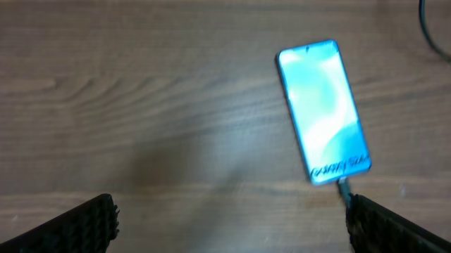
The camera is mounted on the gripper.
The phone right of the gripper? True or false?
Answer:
True.
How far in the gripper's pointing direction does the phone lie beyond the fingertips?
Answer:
16.9 cm.
